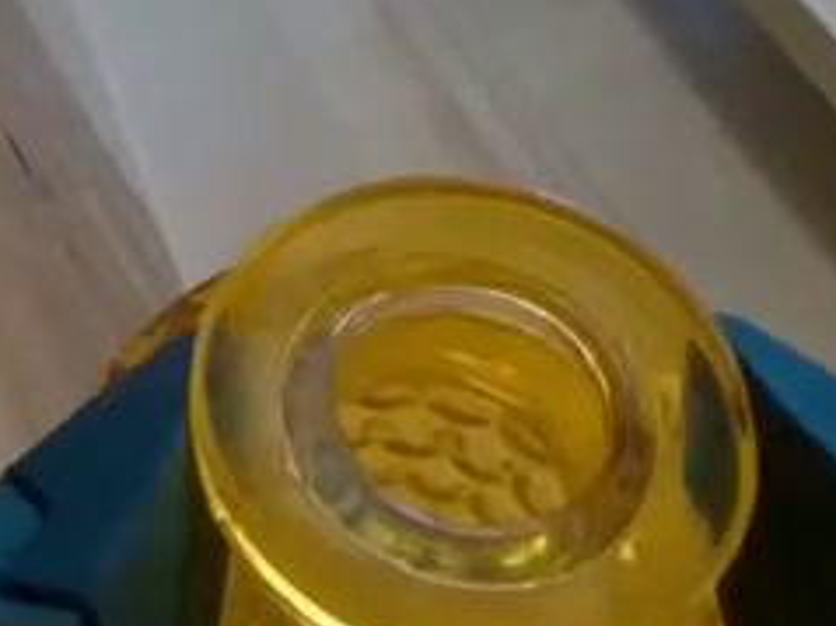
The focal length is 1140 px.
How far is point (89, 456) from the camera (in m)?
0.08
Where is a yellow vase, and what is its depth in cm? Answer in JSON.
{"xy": [473, 442], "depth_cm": 9.4}
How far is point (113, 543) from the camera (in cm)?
6.5
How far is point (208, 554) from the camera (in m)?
0.09
